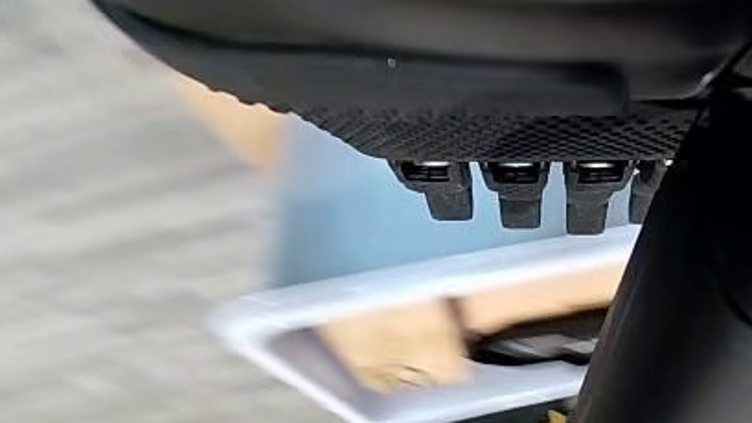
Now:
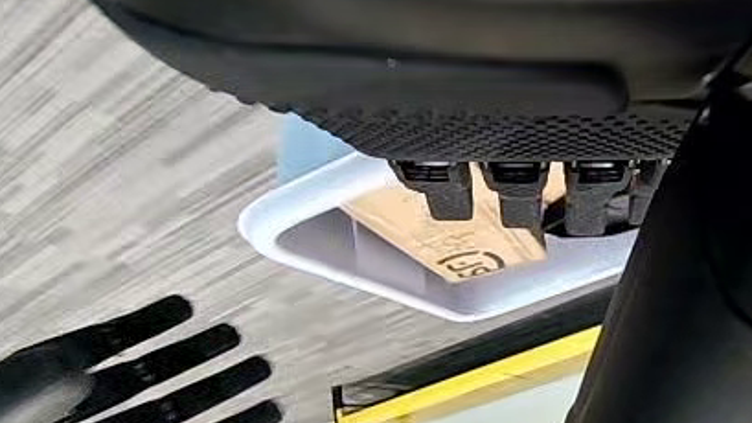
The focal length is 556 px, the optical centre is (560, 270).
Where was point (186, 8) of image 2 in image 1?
on the gripper
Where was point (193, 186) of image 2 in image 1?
[73, 241]
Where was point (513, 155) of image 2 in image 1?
on the gripper
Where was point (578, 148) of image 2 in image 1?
on the gripper
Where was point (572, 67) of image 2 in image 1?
on the gripper
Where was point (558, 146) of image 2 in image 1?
on the gripper
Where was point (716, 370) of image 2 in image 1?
on the gripper
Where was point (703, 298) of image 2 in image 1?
on the gripper
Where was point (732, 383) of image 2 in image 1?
on the gripper
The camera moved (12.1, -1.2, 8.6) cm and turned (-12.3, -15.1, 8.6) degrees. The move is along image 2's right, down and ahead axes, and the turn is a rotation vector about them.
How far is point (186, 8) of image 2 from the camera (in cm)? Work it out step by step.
Same point in image 1: it moves with the camera, so can't triangulate
Depth ≈ 5.8 cm
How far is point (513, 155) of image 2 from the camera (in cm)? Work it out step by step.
Same point in image 1: it moves with the camera, so can't triangulate
Depth ≈ 9.3 cm
